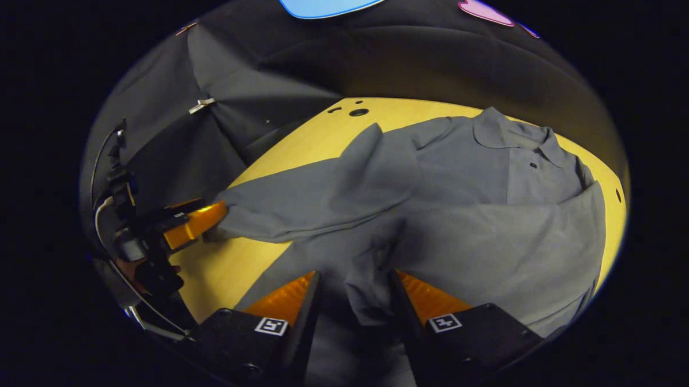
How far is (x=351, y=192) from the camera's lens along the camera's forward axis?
0.241 m

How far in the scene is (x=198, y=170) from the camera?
62.8 cm

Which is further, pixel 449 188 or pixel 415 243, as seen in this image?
pixel 449 188

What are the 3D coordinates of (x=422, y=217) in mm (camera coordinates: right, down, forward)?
(85, 30, 189)

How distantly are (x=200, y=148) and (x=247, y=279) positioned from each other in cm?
69.1

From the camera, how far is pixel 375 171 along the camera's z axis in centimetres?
25.5

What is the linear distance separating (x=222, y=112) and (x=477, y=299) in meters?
0.824

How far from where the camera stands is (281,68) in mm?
465

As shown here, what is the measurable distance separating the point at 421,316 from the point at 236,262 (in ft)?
0.815

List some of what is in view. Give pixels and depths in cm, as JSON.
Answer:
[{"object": "grey long-sleeved polo shirt", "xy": [458, 175], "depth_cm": 21.9}, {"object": "yellow wooden table", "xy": [238, 267], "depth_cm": 21.1}]

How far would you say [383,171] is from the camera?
0.824 ft

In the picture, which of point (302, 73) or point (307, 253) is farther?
point (302, 73)

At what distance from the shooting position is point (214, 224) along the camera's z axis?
253 mm

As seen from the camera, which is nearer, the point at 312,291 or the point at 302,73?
the point at 312,291

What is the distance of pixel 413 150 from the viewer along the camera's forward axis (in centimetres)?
26.8

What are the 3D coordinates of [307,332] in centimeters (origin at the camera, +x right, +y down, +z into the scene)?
(-2.0, 8.0, 6.8)

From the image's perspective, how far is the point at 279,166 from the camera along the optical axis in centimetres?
36.1

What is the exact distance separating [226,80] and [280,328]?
76.5cm
